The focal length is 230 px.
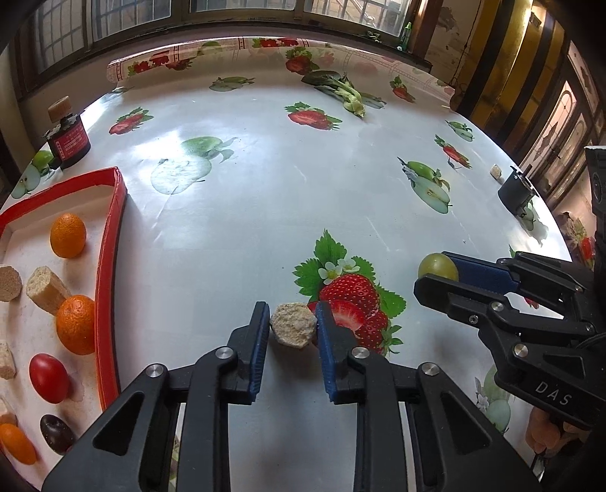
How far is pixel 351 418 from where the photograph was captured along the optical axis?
104mm

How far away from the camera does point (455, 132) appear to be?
15.54 inches

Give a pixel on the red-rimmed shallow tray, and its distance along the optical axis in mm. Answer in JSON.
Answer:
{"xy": [114, 242], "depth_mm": 129}

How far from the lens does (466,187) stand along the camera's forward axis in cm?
25.9

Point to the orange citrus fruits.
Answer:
[68, 235]

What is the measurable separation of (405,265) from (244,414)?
0.506 feet

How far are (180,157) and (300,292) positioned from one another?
178 mm

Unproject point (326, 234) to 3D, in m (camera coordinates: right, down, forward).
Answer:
(0.026, -0.010, 0.172)

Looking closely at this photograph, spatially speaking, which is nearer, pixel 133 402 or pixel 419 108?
pixel 133 402

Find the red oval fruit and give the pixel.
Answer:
[49,379]

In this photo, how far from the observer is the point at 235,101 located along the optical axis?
289 millimetres

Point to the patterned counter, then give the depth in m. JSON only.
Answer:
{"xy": [265, 197], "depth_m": 0.186}

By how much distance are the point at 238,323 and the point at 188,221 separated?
86mm

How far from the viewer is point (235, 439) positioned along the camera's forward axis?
0.299 feet

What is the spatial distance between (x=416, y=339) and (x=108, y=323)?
0.644ft

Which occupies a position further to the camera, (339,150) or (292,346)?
(339,150)

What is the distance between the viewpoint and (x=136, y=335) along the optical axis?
113mm

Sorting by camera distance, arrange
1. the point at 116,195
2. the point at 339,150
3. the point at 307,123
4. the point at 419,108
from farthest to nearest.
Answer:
the point at 419,108 > the point at 307,123 > the point at 339,150 > the point at 116,195

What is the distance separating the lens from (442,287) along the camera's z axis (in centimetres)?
10.0

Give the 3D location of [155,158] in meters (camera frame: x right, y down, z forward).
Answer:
(-0.142, -0.095, 0.202)

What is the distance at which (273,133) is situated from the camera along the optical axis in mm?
243
